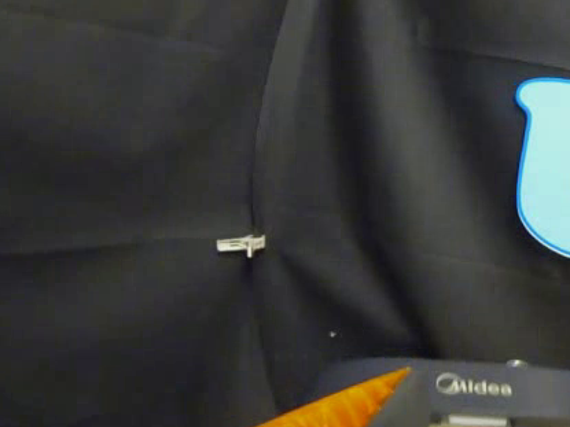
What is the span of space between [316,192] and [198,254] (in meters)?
0.282

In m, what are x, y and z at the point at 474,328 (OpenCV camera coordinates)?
(0.299, 0.227, 0.669)

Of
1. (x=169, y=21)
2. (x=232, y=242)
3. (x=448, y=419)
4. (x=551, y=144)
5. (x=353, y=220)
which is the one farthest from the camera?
(x=232, y=242)

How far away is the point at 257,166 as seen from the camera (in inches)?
35.96

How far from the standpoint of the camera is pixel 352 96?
0.784 meters

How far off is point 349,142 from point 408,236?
23.1cm

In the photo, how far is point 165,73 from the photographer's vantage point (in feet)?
2.421

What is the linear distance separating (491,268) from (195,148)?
58.1cm

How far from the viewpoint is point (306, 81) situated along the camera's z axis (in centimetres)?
84.9

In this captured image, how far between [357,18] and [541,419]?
786 millimetres

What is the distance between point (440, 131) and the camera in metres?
0.683

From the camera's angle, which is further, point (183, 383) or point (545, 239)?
point (183, 383)

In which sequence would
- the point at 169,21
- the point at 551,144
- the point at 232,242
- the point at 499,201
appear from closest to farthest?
the point at 551,144
the point at 499,201
the point at 169,21
the point at 232,242

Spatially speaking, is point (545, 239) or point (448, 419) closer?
point (448, 419)

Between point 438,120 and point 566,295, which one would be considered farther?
point 438,120

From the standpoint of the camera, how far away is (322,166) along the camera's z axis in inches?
33.60

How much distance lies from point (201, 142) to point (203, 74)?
0.449 feet

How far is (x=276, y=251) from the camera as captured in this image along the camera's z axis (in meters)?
0.934

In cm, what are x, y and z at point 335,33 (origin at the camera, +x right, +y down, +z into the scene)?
(7.2, -38.9, 79.6)

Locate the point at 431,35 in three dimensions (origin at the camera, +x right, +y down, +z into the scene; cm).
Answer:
(23.3, -35.5, 68.0)

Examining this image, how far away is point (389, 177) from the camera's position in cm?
73.9

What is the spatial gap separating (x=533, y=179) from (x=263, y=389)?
817mm

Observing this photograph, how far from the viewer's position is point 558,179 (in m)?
0.551
